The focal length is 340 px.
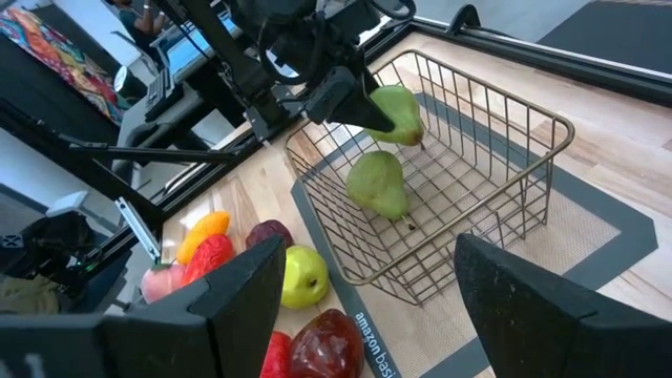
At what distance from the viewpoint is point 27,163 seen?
1923 millimetres

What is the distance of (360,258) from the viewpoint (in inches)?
17.33

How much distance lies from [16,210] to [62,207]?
0.278m

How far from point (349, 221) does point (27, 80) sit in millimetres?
4793

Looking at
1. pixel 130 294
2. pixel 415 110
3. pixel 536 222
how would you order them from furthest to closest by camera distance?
pixel 130 294 → pixel 415 110 → pixel 536 222

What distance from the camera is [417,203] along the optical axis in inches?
17.72

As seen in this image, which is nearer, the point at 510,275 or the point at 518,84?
the point at 510,275

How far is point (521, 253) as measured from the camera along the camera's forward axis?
0.343 meters

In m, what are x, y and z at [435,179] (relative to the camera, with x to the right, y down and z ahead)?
(0.125, -0.021, 0.462)

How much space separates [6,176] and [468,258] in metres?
2.443

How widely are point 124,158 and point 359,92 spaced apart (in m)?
0.586

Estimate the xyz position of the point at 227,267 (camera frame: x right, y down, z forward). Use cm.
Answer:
(-2.7, 1.7, 7.9)

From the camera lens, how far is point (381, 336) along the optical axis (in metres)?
0.361

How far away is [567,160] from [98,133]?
4.949 metres

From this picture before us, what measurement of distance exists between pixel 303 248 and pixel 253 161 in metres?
0.388

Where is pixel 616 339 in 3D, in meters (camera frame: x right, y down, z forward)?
(0.042, 0.022, 0.052)

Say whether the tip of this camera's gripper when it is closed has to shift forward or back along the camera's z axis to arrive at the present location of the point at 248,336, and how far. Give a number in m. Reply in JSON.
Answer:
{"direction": "back", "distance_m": 0.035}

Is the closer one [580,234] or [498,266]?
[498,266]

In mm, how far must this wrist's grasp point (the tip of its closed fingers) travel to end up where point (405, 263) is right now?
307

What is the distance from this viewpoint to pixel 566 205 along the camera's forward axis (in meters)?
0.351

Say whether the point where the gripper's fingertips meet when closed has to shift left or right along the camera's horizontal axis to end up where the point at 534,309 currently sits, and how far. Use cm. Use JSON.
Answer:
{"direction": "right", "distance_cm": 2.9}

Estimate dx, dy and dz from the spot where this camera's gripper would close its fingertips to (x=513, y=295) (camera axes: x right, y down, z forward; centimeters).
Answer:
(2.8, 0.4, -3.3)

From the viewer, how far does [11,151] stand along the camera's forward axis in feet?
6.542

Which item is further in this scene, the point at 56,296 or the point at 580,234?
the point at 56,296

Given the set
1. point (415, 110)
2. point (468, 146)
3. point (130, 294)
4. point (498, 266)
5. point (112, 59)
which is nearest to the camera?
point (498, 266)

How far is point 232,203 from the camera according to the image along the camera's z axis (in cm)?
68.9

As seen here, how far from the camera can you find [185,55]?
1175mm
